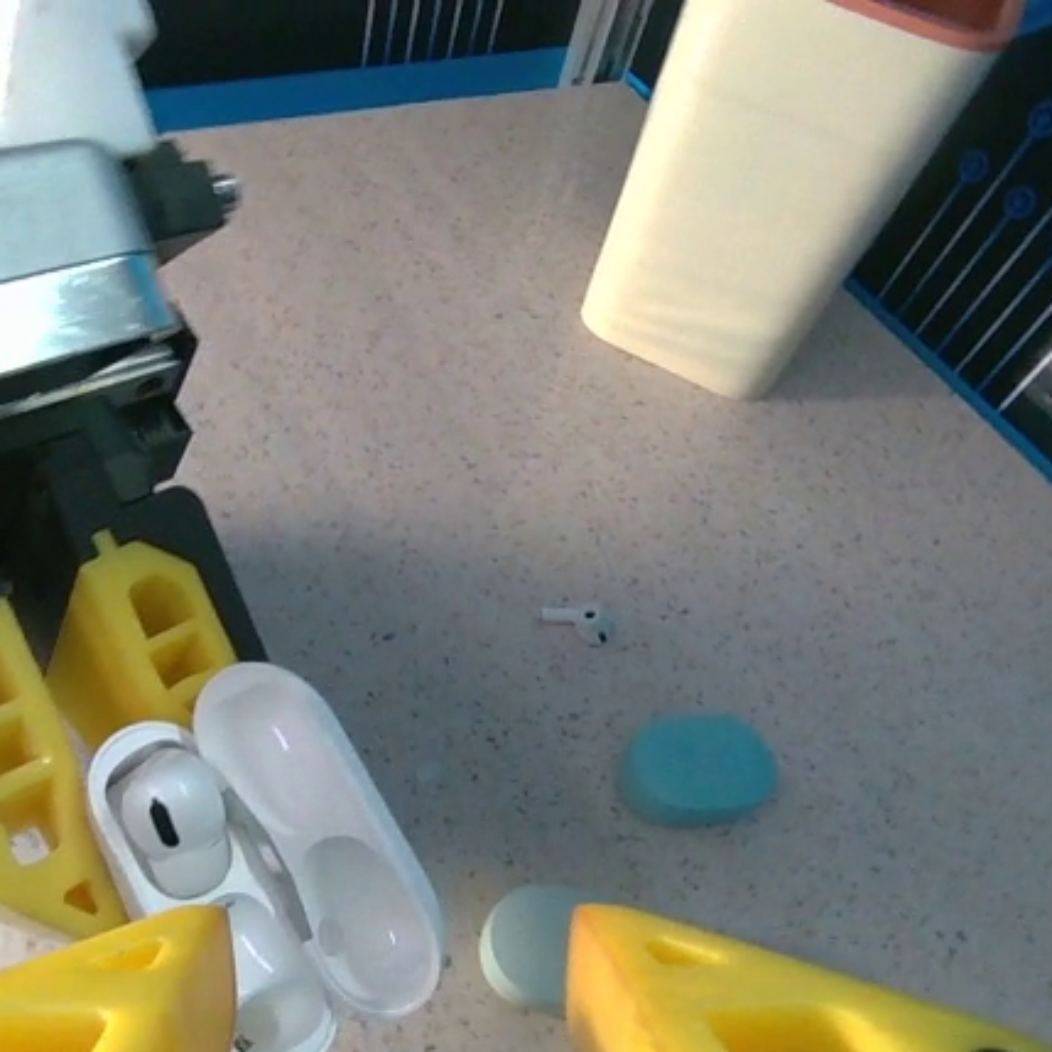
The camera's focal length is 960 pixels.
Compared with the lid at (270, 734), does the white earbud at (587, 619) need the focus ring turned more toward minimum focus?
No.
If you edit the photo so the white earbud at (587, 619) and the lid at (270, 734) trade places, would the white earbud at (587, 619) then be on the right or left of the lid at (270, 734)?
Left.
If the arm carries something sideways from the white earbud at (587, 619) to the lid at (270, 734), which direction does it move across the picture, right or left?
Left.
